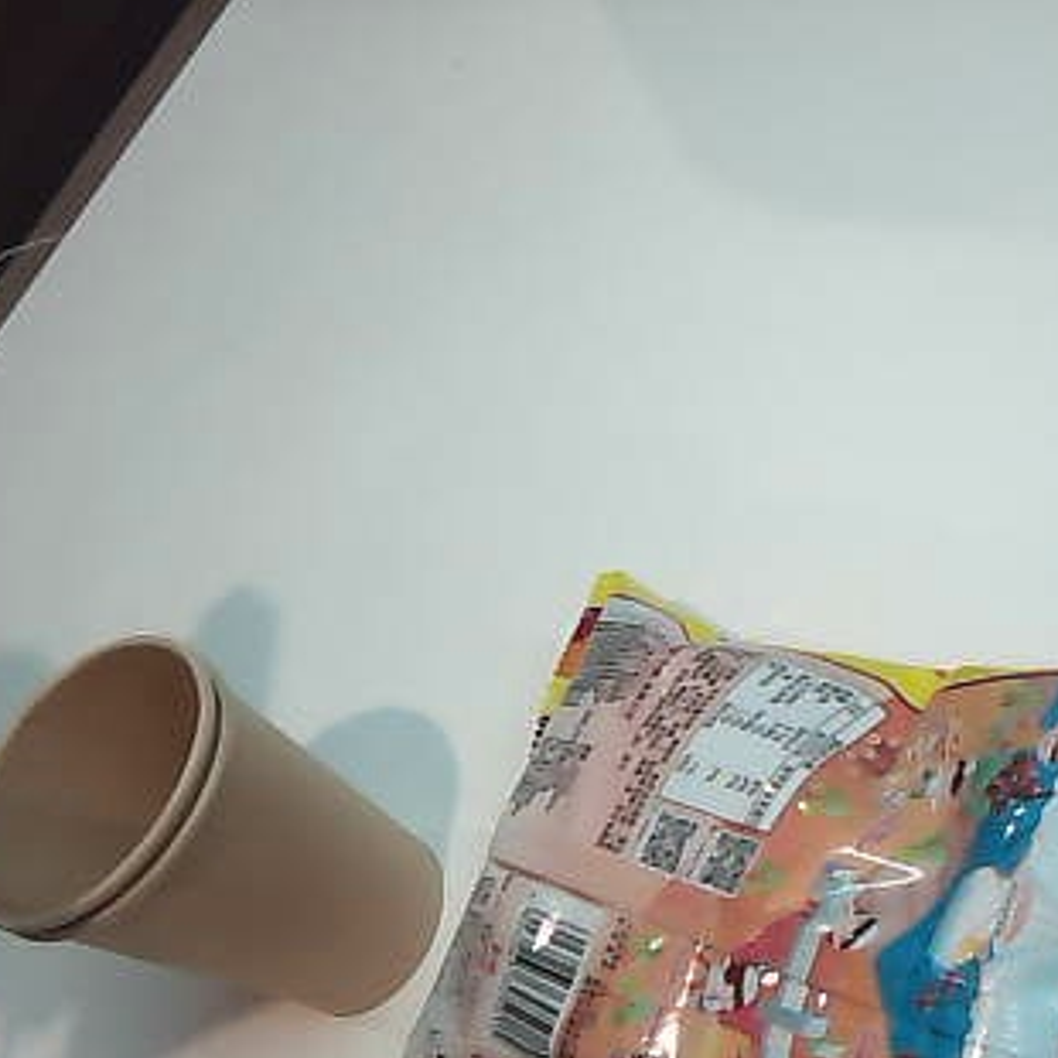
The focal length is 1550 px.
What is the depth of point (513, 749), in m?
0.438
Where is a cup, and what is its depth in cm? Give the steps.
Position in the image: (138, 759)
Edge pixels: (178, 964), (241, 706)
Size in the image = √((241 - 178)² + (964 - 706)²) = 266 px
Real size ≈ 6.5 cm
Depth = focal length × real size / size in the image = 1550 × 6.5 / 266 = 37.9 cm
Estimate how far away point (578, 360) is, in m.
0.505
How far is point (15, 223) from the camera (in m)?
2.857
